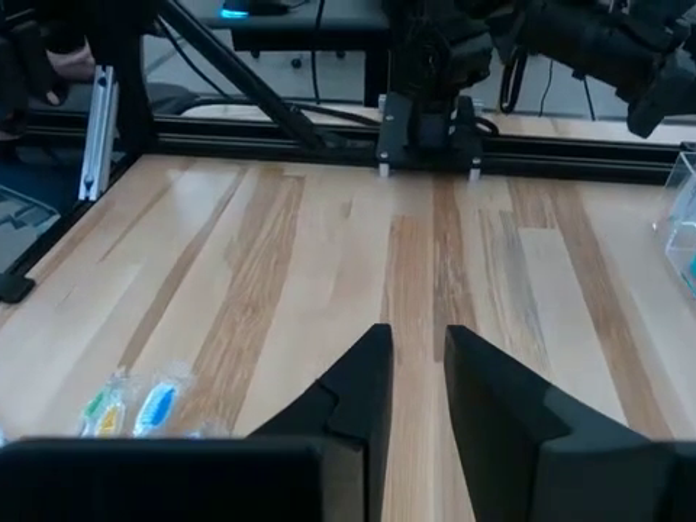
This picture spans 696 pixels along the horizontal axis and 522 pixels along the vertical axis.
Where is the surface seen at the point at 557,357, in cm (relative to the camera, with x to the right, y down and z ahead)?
(16.0, 7.4, 35.1)

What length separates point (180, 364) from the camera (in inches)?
13.99

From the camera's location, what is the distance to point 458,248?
455mm

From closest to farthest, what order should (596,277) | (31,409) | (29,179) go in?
(31,409) < (596,277) < (29,179)

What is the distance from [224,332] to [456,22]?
14.47 inches

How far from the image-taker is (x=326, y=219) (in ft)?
1.623

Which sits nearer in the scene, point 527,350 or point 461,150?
point 527,350

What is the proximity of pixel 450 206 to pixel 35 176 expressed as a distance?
1.144 metres

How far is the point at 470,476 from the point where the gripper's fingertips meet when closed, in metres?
0.032

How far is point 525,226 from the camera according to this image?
481mm

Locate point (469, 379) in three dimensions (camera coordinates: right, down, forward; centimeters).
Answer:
(2.2, 2.1, 8.3)

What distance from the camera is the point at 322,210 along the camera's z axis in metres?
0.507

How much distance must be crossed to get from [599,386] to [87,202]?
52.6 cm

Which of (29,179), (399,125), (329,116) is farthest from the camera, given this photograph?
(29,179)

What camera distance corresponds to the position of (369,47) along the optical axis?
897 mm

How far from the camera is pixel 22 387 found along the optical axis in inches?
13.44

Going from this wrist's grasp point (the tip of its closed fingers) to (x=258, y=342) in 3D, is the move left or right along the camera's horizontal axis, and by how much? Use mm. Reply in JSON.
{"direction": "left", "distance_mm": 85}

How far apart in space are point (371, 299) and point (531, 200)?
0.241 metres

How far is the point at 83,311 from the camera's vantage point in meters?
0.399

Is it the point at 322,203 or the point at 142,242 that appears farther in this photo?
the point at 322,203

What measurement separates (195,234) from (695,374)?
450 millimetres

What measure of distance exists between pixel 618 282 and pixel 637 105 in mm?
157

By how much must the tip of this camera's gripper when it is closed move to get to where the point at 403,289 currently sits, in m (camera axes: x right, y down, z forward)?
(0.033, 0.006, 0.305)

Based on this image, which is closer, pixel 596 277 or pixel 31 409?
pixel 31 409

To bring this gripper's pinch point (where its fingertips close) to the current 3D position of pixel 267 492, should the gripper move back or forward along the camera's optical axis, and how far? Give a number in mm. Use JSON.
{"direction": "back", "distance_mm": 72}

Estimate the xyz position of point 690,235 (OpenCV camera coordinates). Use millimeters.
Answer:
(351, -26, 459)

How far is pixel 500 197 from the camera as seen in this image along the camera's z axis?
0.523 metres
